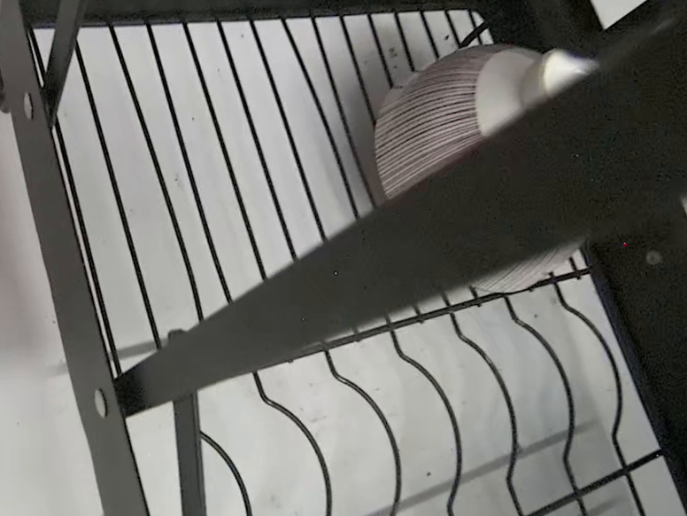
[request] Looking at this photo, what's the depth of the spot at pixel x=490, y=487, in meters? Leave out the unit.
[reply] 0.298
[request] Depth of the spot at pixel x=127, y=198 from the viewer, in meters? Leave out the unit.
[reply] 0.246
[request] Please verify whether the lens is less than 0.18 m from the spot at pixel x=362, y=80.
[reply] No.
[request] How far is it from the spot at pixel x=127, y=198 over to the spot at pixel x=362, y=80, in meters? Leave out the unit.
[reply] 0.139
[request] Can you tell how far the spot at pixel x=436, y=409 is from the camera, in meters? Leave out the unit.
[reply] 0.294
